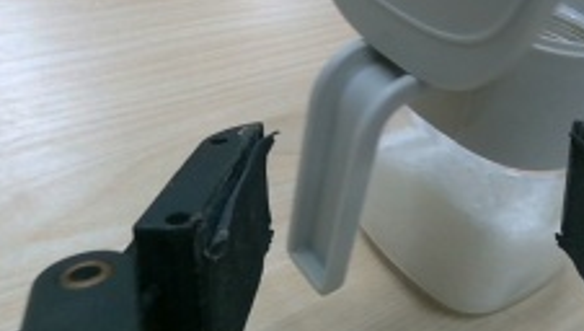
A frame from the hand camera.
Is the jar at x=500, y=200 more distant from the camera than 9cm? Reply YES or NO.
YES.
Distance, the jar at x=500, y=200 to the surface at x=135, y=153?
In the real scene, the jar at x=500, y=200 and the surface at x=135, y=153 are separated by 15.2cm, point to point.
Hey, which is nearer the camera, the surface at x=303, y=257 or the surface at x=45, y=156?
Of the surface at x=303, y=257 and the surface at x=45, y=156, the one in front from the camera's view is the surface at x=303, y=257.
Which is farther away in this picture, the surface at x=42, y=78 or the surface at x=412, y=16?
Of the pair the surface at x=42, y=78 and the surface at x=412, y=16, the one farther out is the surface at x=42, y=78.
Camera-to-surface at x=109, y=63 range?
Along the camera's viewing axis, the surface at x=109, y=63 is 29.7cm out.
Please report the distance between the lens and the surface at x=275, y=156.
The image puts the surface at x=275, y=156 at a depth of 24.7cm.
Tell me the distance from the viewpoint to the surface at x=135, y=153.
The image puts the surface at x=135, y=153 at a depth of 24.4cm.
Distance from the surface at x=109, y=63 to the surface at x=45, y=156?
The straight-line distance between the surface at x=45, y=156 and the surface at x=109, y=63 is 7.4cm.
